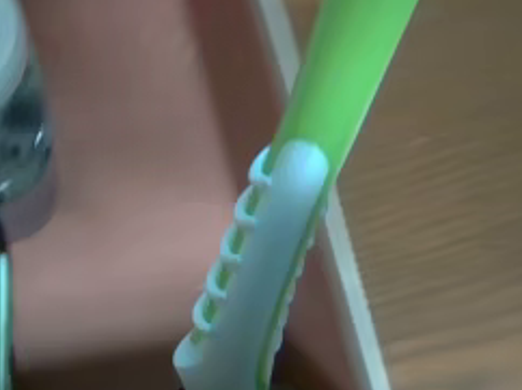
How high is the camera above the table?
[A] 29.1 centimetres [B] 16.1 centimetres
A

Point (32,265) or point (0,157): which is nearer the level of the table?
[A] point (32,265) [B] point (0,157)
A

